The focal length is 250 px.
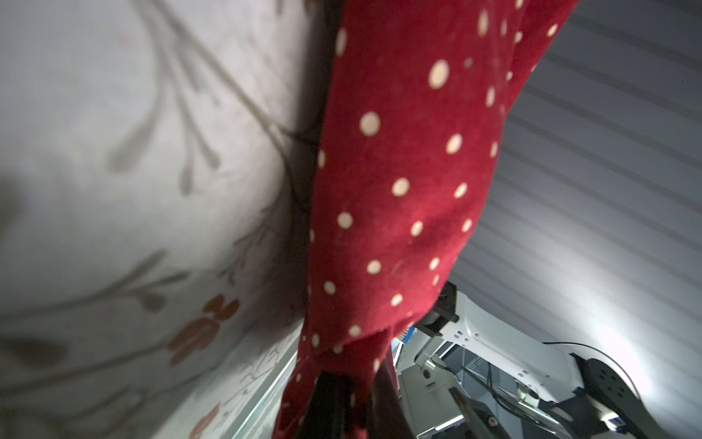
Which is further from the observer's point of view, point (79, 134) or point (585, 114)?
point (585, 114)

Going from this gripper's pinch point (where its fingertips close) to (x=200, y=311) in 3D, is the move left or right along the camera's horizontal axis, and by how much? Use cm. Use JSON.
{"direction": "left", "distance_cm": 3.2}

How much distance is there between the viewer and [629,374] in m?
0.597

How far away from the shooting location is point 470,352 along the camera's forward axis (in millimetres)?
385

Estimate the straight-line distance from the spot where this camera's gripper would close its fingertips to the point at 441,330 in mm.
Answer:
335

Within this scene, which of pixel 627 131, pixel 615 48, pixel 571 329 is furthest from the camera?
pixel 571 329

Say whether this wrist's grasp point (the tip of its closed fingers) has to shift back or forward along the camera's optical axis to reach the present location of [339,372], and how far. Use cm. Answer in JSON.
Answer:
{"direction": "back", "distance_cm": 1.9}

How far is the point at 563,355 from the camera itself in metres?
0.398

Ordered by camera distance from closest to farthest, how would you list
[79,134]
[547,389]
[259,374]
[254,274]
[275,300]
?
1. [79,134]
2. [254,274]
3. [275,300]
4. [259,374]
5. [547,389]

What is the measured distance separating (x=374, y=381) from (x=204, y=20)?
0.084 m

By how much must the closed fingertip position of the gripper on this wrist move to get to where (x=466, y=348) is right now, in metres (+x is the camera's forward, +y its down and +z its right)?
(0.289, 0.138, 0.181)

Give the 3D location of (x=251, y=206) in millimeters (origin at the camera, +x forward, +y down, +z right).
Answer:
(49, -2, -20)

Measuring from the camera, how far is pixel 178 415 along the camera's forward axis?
0.223 ft

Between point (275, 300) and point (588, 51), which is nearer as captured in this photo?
point (275, 300)

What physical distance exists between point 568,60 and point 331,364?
2.108ft

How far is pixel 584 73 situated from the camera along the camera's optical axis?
1.485ft

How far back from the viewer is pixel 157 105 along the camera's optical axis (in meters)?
0.028

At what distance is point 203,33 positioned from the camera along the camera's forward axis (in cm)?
2.8

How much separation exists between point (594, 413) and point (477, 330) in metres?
0.179

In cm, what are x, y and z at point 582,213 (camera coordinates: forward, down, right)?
(52.5, -1.0, 49.5)

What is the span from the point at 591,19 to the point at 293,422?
68.0cm

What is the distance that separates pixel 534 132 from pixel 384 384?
0.618 meters

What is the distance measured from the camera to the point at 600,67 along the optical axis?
44.1cm

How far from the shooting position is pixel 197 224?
0.127 ft

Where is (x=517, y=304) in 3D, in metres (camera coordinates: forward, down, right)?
(0.656, 0.215, 0.444)

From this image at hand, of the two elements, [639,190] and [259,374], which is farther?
[639,190]

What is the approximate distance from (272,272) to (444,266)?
53mm
